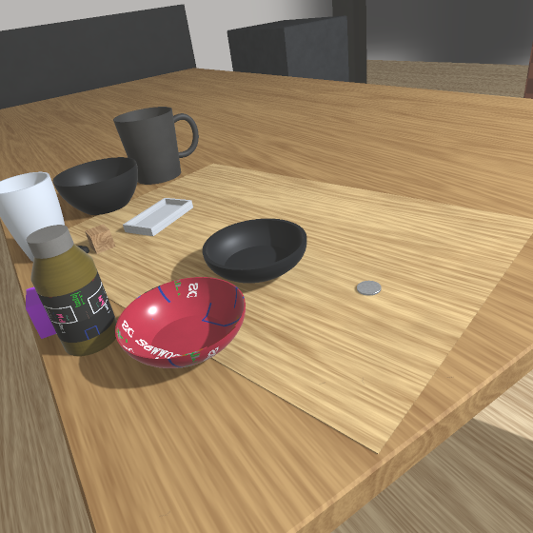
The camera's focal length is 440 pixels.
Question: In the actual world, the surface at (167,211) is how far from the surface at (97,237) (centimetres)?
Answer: 11.1 centimetres.

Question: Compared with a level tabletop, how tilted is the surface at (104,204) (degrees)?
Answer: 58°.

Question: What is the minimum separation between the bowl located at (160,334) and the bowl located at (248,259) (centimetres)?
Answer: 1.6 centimetres.

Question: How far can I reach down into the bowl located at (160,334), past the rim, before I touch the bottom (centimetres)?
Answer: 2.7 centimetres.

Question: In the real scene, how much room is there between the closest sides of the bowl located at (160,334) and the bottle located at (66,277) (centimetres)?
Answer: 1.8 centimetres.

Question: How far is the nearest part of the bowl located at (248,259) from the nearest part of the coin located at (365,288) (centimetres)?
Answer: 5.7 centimetres.

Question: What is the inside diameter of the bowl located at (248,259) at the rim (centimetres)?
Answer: 9.5 centimetres.

